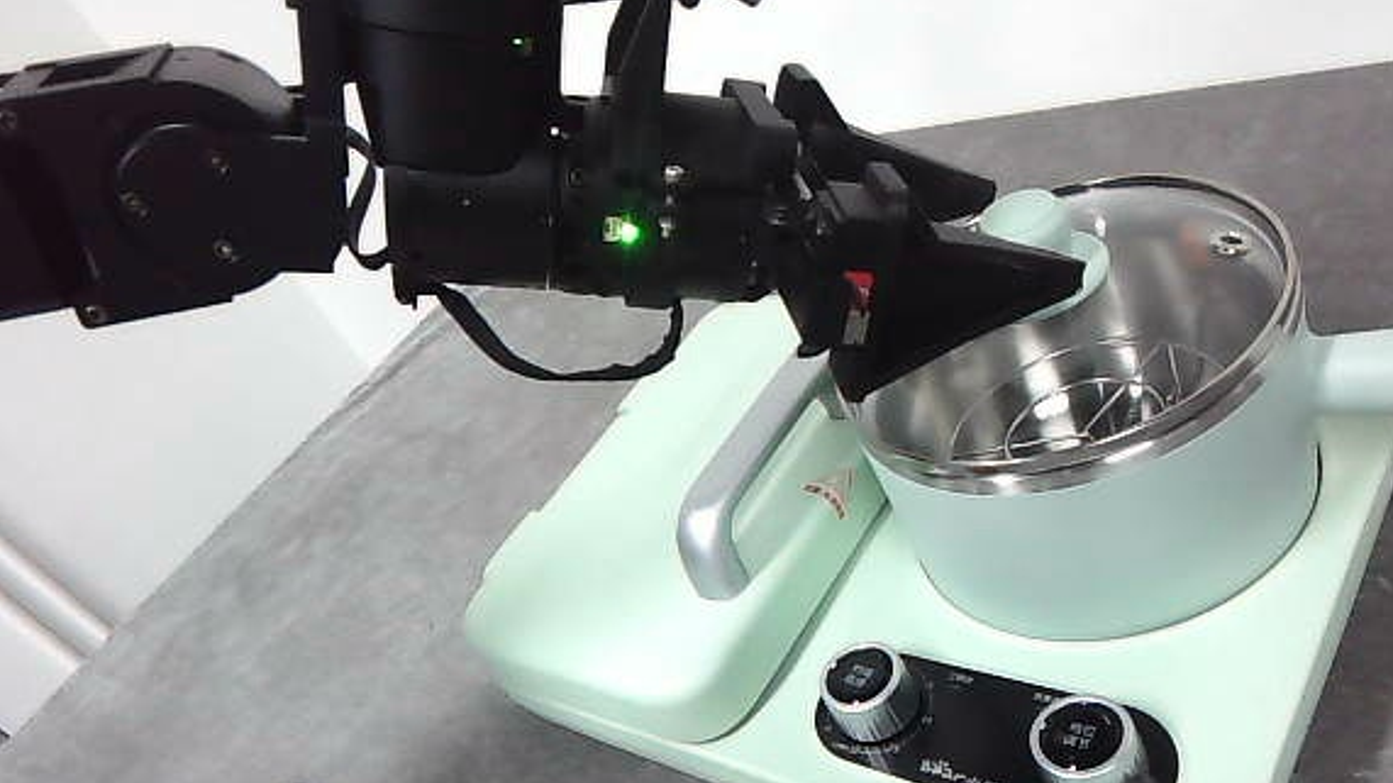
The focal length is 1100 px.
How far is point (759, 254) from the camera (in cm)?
33.1
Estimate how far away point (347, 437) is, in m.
0.936
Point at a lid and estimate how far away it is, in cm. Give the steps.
Location: (1152, 352)
Endpoints: (970, 491), (1240, 195)
Size in pixels = √((1240 - 970)² + (491 - 195)²) = 401 px
Actual size ≈ 13.9 cm
Distance from the camera = focal length × actual size / size in pixels = 1100 × 13.9 / 401 = 38.1 cm
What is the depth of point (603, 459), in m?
0.567
